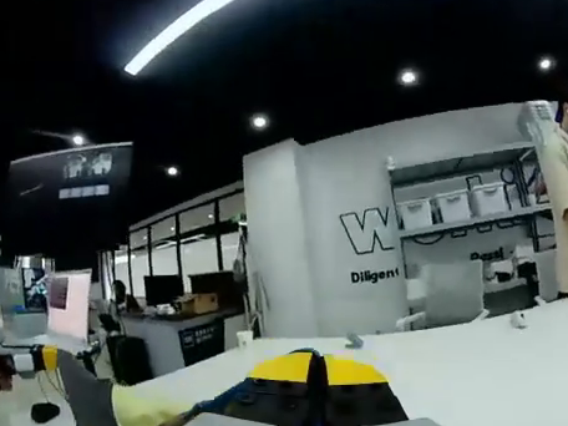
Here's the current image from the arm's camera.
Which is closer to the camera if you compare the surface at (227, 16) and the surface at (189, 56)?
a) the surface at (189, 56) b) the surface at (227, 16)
b) the surface at (227, 16)
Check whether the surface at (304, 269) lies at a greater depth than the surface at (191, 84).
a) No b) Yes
b) Yes
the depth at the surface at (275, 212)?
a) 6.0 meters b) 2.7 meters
b) 2.7 meters
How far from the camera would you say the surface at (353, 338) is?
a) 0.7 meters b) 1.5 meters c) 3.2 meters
a) 0.7 meters
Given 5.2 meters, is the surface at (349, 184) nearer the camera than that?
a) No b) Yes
b) Yes
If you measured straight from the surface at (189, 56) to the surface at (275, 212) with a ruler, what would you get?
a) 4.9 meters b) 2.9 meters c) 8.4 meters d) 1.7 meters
d) 1.7 meters
